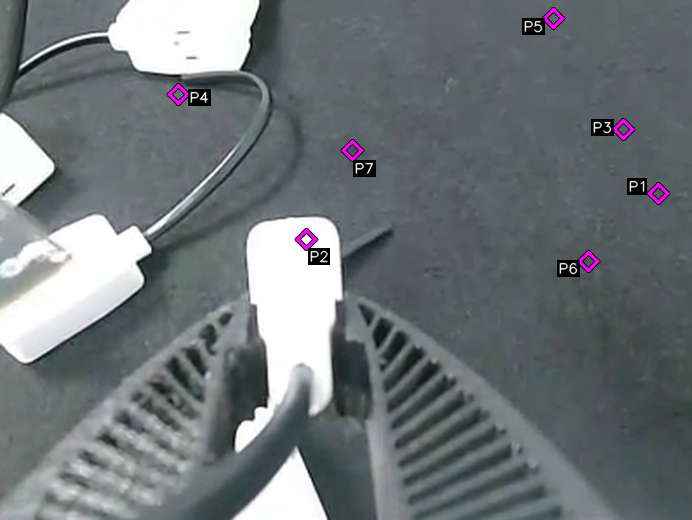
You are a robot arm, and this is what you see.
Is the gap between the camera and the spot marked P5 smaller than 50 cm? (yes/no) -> yes
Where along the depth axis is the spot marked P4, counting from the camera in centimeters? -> approximately 32.1 cm
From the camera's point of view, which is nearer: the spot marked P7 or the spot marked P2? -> the spot marked P2
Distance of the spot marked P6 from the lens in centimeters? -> approximately 24.5 cm
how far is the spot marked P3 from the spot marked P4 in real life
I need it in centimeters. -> approximately 17.4 cm
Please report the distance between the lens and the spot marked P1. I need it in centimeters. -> approximately 25.3 cm
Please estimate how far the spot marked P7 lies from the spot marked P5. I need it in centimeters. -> approximately 9.7 cm
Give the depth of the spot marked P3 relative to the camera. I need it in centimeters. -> approximately 26.9 cm
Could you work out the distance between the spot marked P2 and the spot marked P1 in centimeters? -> approximately 16.1 cm
